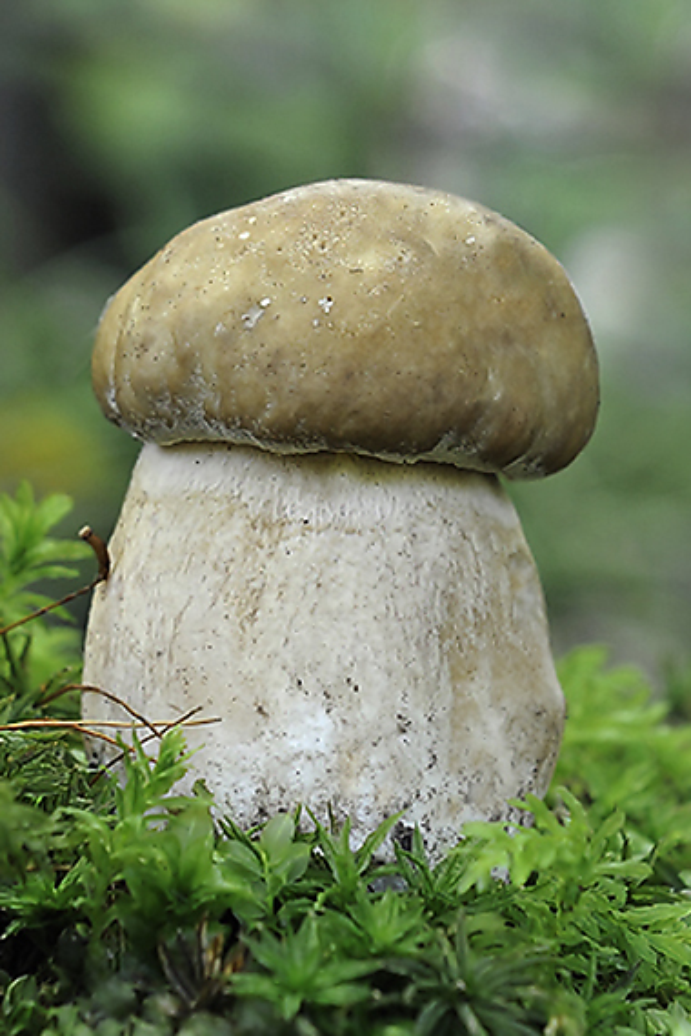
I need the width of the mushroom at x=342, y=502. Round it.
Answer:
3 inches.
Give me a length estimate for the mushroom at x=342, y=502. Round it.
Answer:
4 inches.
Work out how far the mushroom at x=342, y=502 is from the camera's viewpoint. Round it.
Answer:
8 inches.
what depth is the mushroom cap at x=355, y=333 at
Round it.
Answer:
8 inches.
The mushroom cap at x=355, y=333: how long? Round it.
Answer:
3 inches.
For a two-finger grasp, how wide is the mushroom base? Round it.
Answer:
3 inches.
